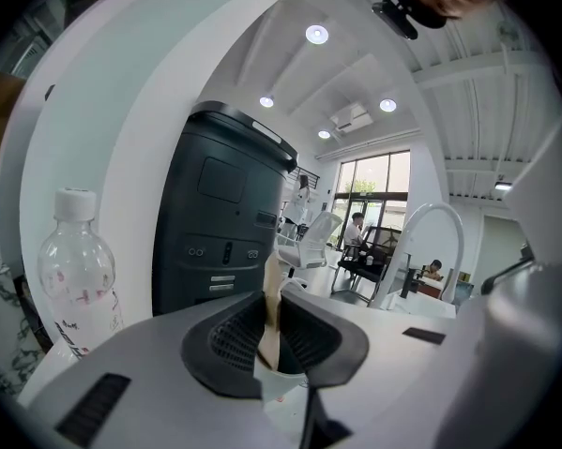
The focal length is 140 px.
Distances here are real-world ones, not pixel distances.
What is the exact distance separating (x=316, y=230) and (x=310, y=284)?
1081 millimetres

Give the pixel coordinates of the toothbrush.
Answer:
[272,284]

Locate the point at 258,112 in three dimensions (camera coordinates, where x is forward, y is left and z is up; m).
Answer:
(4.687, 0.841, 4.475)

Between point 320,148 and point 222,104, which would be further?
point 320,148

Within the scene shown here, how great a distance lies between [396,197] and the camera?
4186 millimetres

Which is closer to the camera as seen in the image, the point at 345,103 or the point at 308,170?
the point at 345,103

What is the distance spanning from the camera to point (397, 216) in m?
4.110

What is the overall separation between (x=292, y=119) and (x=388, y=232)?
6115mm

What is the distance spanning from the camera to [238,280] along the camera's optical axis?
21.20 inches

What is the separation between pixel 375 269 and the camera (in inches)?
53.69

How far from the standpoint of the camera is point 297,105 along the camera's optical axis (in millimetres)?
4602

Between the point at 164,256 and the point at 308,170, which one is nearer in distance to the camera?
the point at 164,256

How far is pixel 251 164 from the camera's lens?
481 mm

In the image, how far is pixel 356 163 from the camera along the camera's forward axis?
5.816 metres

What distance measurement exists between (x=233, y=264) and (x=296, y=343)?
1.565 ft

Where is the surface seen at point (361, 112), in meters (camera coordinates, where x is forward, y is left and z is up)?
(3.931, -2.952, 4.014)

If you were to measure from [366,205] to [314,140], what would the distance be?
3.892m

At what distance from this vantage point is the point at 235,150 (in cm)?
42.6
